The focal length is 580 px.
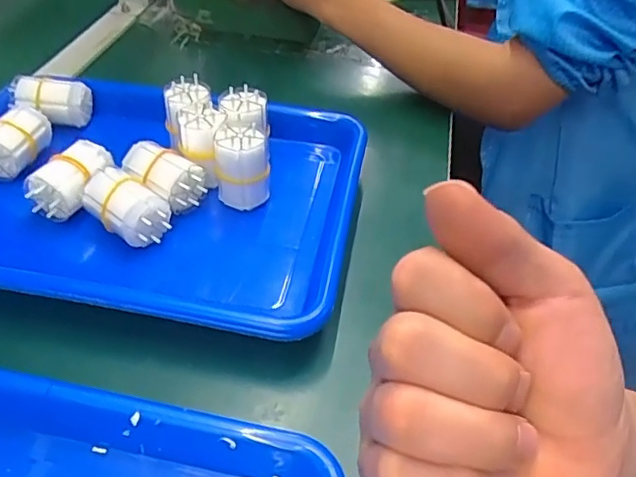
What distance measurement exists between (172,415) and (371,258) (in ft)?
1.16

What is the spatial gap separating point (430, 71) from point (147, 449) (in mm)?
437

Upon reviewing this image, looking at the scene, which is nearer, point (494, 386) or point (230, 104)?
point (494, 386)

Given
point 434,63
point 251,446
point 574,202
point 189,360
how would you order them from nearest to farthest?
point 251,446 < point 189,360 < point 434,63 < point 574,202

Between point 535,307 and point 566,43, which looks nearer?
point 535,307

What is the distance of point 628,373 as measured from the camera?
0.76 metres

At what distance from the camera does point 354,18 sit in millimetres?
584

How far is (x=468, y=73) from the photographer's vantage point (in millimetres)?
555

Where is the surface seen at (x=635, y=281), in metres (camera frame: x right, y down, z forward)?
(0.380, 0.052, 0.689)

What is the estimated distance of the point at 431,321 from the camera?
7.09 inches

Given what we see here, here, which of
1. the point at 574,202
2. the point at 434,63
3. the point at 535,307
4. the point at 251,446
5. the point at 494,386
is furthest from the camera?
the point at 574,202

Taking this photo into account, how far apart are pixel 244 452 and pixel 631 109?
20.44 inches

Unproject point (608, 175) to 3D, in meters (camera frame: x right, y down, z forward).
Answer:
(0.315, -0.069, 0.624)

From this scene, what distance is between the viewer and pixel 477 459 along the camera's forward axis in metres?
0.17

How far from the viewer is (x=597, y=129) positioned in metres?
0.60

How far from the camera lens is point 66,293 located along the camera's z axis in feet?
1.15

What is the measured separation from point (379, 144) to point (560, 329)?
1.377 feet

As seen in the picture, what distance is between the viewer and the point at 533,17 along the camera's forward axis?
18.91 inches

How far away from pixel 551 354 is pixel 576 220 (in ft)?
1.61

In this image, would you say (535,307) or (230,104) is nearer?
(535,307)

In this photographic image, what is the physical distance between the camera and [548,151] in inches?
25.19

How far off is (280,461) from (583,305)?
174 millimetres

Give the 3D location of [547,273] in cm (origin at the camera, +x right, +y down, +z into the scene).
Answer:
(7.8, 1.2, 19.7)
